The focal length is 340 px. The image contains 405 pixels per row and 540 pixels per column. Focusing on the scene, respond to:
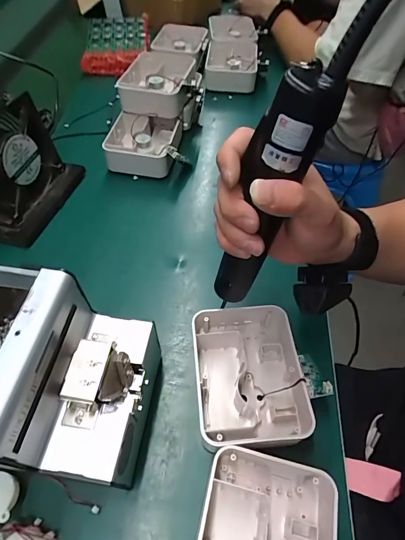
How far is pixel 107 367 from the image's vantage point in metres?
0.26

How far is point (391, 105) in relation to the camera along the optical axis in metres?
0.75

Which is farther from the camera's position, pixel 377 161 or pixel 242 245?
pixel 377 161

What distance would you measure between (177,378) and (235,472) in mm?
101

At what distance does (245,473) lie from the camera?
11.79 inches

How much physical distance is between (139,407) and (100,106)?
0.56 meters

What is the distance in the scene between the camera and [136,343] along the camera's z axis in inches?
11.50

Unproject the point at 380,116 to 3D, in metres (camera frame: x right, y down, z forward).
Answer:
(0.399, -0.344, 0.771)

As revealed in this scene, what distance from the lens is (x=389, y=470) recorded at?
13.46 inches

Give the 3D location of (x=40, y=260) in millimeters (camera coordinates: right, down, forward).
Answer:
(-243, -14, 516)

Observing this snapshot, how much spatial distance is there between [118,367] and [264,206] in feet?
0.56

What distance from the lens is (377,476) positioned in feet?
1.13

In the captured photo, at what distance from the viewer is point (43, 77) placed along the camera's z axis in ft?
2.06

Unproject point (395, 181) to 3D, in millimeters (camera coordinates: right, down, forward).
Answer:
(801, -369, 1421)

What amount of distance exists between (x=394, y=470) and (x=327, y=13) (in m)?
1.12

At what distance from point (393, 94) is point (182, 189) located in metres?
0.54

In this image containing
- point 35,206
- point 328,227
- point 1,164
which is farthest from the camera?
point 35,206

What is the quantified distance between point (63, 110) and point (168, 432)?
1.867ft

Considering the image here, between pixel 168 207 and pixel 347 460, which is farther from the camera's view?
pixel 168 207

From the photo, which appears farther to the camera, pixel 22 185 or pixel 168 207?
pixel 168 207

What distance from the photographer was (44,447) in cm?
24.4

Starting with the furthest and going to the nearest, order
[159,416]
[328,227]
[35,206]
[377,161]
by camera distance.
[377,161], [35,206], [159,416], [328,227]

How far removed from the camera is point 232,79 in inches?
25.26
